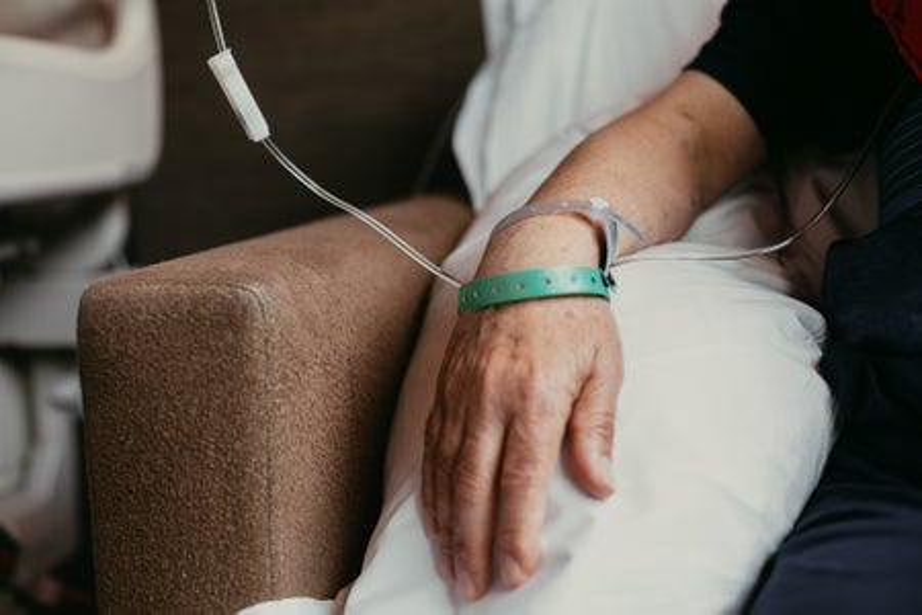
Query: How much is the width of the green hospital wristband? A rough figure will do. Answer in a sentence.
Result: That'd be about 13 millimetres.
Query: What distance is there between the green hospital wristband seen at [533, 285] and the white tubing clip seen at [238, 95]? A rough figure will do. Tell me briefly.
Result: About 167 millimetres, straight-line.
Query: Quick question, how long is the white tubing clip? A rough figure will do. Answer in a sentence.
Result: My estimate is 45 millimetres.
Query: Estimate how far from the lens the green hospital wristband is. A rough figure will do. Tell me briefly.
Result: Somewhere near 644 millimetres.
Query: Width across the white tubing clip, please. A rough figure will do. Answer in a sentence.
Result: My estimate is 11 millimetres.
